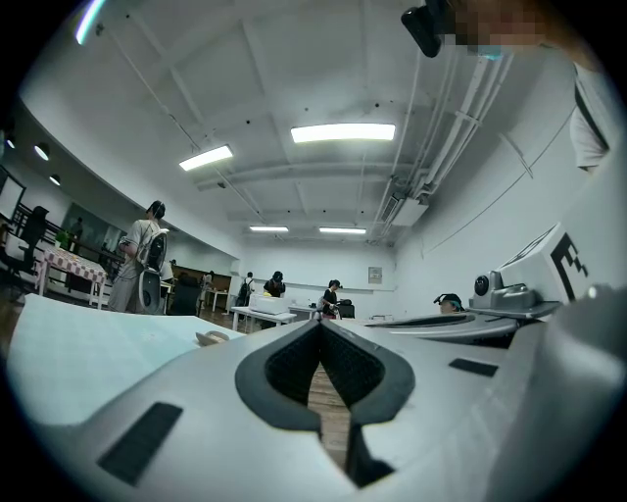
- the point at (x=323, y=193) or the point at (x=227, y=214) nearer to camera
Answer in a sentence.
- The point at (x=323, y=193) is closer.
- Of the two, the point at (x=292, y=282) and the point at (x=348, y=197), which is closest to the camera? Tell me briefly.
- Looks like the point at (x=348, y=197).
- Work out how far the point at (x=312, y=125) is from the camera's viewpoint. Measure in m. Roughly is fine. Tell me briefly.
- Close to 1.3 m.
